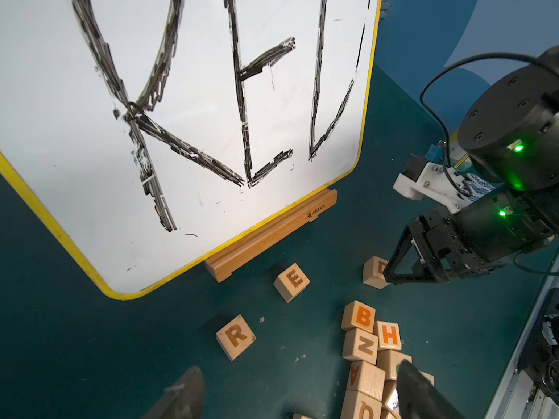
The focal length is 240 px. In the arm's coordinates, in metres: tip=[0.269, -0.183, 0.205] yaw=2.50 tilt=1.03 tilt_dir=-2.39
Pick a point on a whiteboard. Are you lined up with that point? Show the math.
Whiteboard: pixel (161, 116)
Spot straight below the gripper: (247, 373)
Gap right in the image ≈ -0.090 m
Gap up in the image ≈ 0.141 m
Image right, in the arm's axes = (cos(yaw), sin(yaw)) = (cos(2.50), sin(2.50)) = (-0.801, 0.598)
Image up, in the arm's axes = (-sin(yaw), cos(yaw)) = (-0.598, -0.801)
Move = gap right × image right + gap up × image up = -0.090 × (-0.801, 0.598) + 0.141 × (-0.598, -0.801) = (-0.012, -0.167) m
Goal = tip + move = (0.269, -0.183) + (-0.012, -0.167) = (0.257, -0.350) m
Length of the move = √((-0.012)² + (-0.167)²) = 0.167 m
Lined up (within 0.02 m)? 0.167 ≥ 0.02, so no
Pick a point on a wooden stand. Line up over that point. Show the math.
Wooden stand: pixel (243, 251)
Spot straight below the gripper: (247, 373)
Gap right in the image ≈ -0.021 m
Gap up in the image ≈ 0.103 m
Image right, in the arm's axes = (cos(yaw), sin(yaw)) = (cos(2.50), sin(2.50)) = (-0.801, 0.598)
Image up, in the arm's axes = (-sin(yaw), cos(yaw)) = (-0.598, -0.801)
Move = gap right × image right + gap up × image up = -0.021 × (-0.801, 0.598) + 0.103 × (-0.598, -0.801) = (-0.045, -0.095) m
Goal = tip + move = (0.269, -0.183) + (-0.045, -0.095) = (0.224, -0.278) m
Length of the move = √((-0.045)² + (-0.095)²) = 0.105 m
Lined up before moving (within 0.02 m)? 0.105 ≥ 0.02, so no
